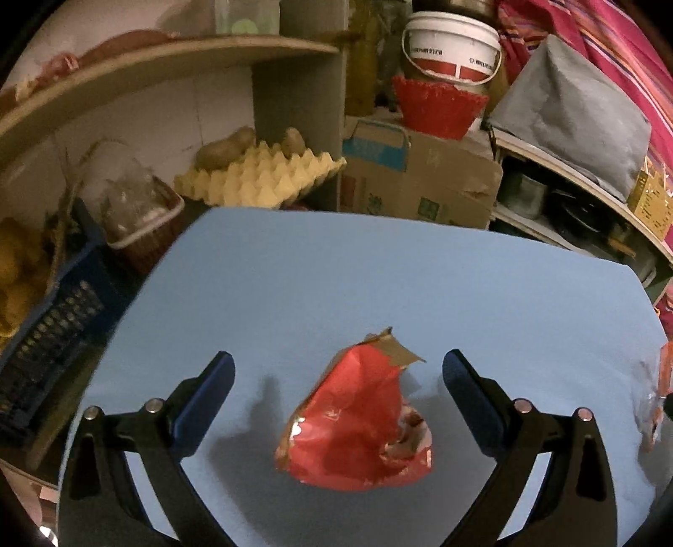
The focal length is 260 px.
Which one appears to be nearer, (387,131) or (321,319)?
(321,319)

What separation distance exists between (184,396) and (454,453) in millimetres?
136

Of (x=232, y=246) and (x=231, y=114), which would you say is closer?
(x=232, y=246)

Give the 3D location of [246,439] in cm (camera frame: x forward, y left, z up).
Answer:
(11.7, 5.0, -9.0)

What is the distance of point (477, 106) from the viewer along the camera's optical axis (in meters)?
0.425

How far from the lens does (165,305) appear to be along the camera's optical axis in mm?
182

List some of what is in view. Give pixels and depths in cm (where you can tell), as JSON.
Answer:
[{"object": "egg tray", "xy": [261, 177], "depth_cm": 45.3}, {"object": "blue table", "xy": [337, 269], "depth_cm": 20.9}, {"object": "cardboard box", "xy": [421, 181], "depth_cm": 50.2}, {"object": "crumpled red wrapper", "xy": [358, 425], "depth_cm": 10.3}, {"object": "white bucket", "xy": [452, 46]}]

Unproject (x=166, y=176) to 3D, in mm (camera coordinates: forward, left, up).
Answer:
(436, 365, 215)

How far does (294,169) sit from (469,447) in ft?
1.675

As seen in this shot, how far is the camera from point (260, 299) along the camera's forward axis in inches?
7.38

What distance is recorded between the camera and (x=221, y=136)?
516 millimetres

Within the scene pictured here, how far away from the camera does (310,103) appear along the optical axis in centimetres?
48.3

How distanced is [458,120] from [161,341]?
2.083ft

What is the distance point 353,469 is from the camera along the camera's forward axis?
0.095m

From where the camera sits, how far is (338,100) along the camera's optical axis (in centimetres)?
45.3

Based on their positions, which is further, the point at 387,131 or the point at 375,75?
the point at 375,75

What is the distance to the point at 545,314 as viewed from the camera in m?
0.174

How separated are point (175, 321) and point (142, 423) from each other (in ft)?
0.452
